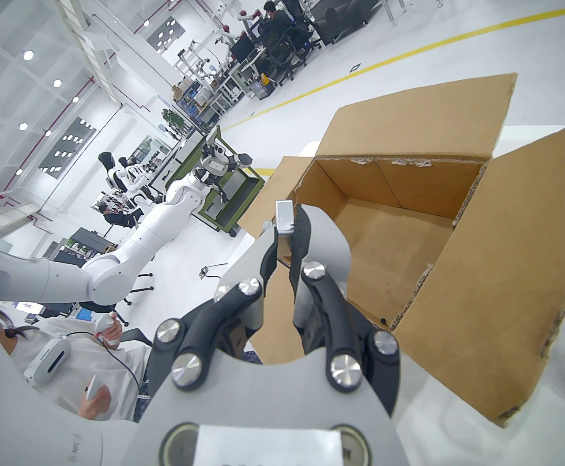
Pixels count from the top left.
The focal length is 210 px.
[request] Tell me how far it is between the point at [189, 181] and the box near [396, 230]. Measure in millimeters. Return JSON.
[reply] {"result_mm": 544}
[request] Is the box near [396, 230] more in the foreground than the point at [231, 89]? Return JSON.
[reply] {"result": true}
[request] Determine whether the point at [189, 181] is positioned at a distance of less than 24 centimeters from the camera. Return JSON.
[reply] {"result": false}
